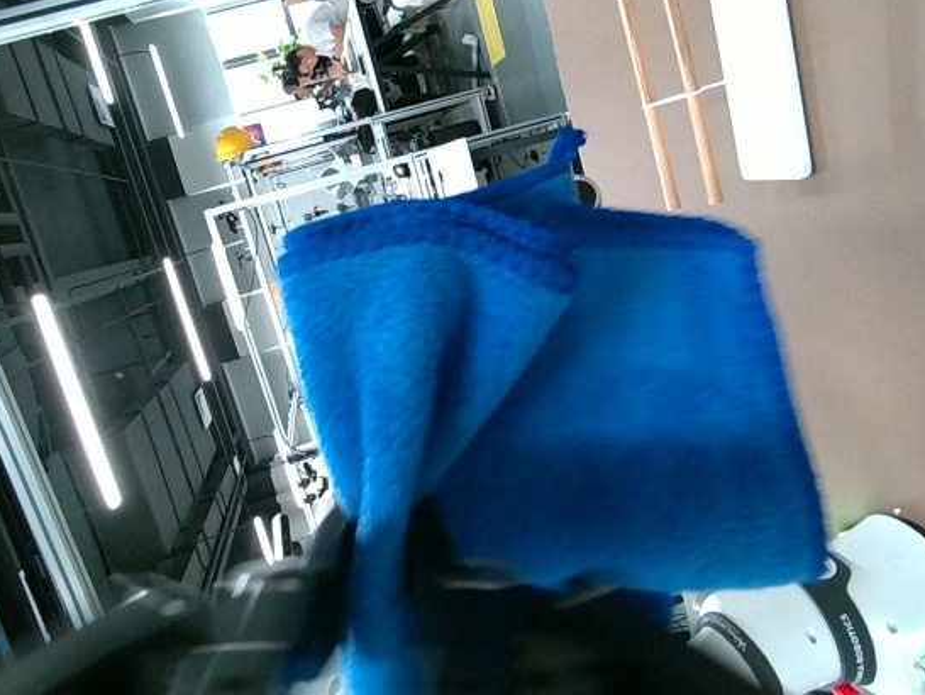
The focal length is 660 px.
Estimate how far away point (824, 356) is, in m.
0.759
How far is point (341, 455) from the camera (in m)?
0.135
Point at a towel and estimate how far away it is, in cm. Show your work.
Pixel: (546, 365)
Opposite edges: (325, 454), (775, 337)
Size in the image = √((775 − 325)² + (454 − 337)²) = 465 px
Real size ≈ 10.9 cm
Depth = focal length × real size / size in the image = 660 × 10.9 / 465 = 15.5 cm
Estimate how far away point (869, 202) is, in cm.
63.5
